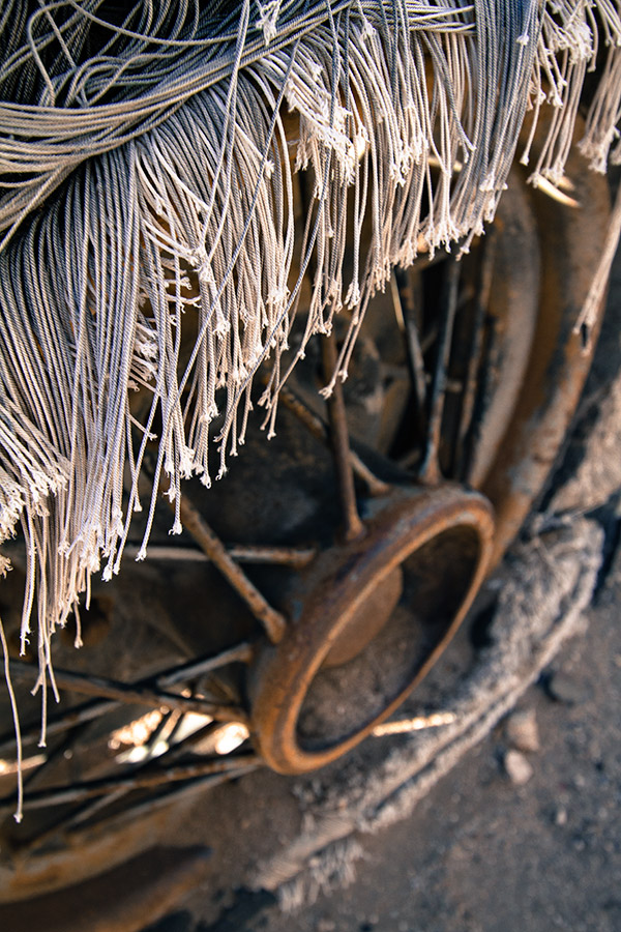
Which is further into the scene, pixel (583, 513) or the rusted metal ring?
Answer: pixel (583, 513)
Tell me the distance between the rusted metal ring at (385, 637) and pixel (218, 34). No need to be exact. Say it as you would aloud.
Answer: three hundred seventy-three millimetres
How far are pixel (355, 111) and pixel (617, 632) from each other? No need to be exact. Say it as you would aloud.
Answer: five hundred thirty-four millimetres
distance camera pixel (355, 111)
No need to be exact. Say it as you would aloud.
Answer: four hundred sixty-six millimetres
